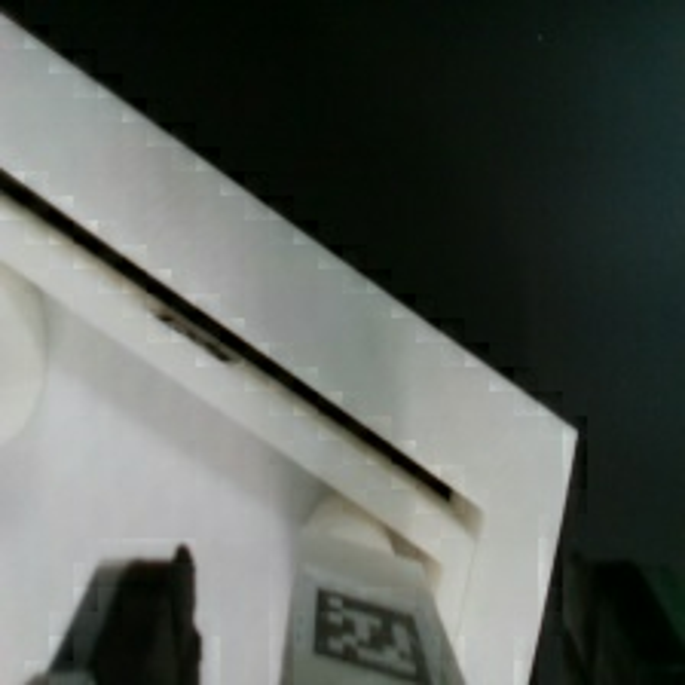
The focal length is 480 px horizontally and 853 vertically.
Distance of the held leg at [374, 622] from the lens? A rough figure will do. 92 mm
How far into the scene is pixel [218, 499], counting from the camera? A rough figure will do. 148 mm
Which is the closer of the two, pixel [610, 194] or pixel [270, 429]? pixel [270, 429]
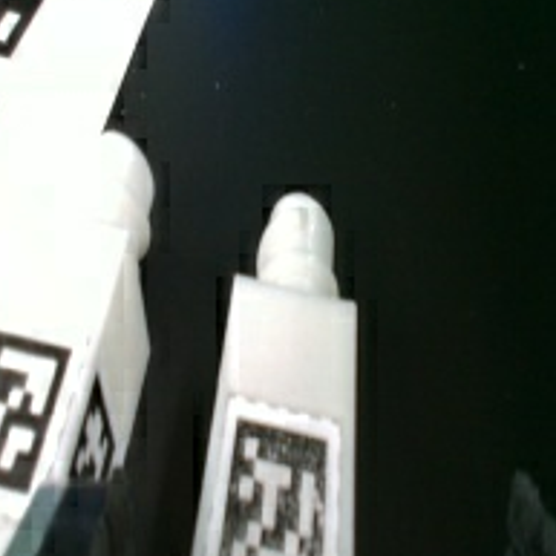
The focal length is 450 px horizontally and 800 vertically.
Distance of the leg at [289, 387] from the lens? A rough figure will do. 100 mm
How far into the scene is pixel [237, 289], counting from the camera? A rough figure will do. 109 mm
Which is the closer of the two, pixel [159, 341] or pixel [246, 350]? pixel [246, 350]
